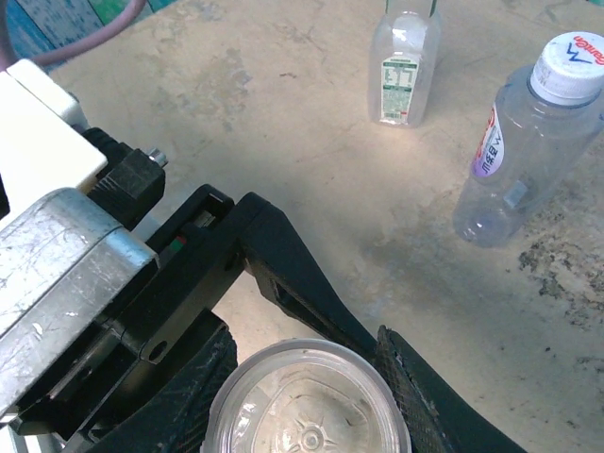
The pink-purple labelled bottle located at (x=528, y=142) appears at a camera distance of 0.199 m.
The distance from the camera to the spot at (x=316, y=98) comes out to 0.428 m.
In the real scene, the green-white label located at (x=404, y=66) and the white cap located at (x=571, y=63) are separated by 0.169 m, point to point.
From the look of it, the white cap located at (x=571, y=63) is 0.171 m from the camera.
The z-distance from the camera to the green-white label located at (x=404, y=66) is 0.323 m.
